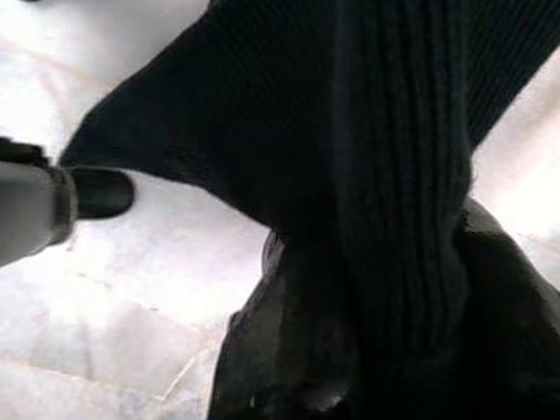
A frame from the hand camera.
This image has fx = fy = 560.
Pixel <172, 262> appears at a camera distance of 74 centimeters.
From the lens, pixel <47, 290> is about 73 centimeters away.
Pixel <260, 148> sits 9 centimeters from the camera.
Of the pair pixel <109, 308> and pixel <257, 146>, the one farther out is pixel <109, 308>.
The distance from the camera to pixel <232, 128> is 9 centimeters.
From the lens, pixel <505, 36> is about 7 centimeters away.
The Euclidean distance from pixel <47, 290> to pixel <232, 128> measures 72 centimeters.
